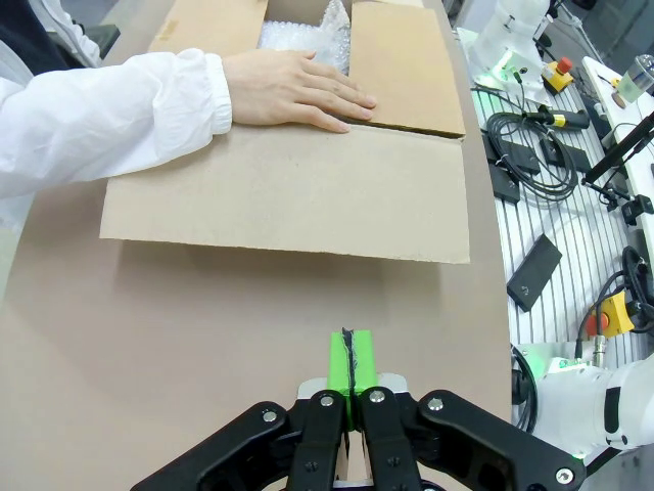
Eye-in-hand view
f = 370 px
Query: How far into the scene is the surface at (376, 21), counting from the camera?
Options: 40 cm | 26 cm
Result: 40 cm
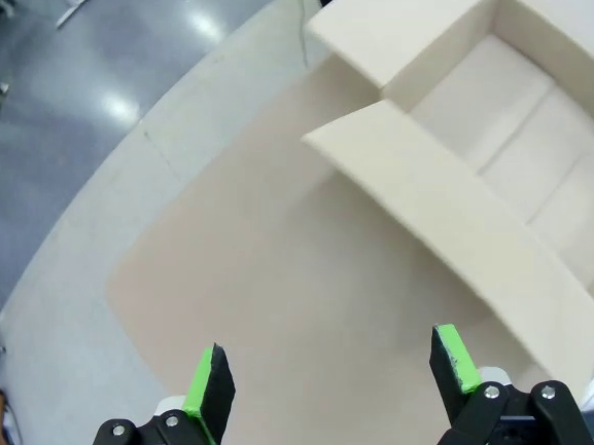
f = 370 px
Query: How far into the scene is the surface at (78, 418), counting from the camera?
Options: 139 cm | 246 cm
Result: 139 cm
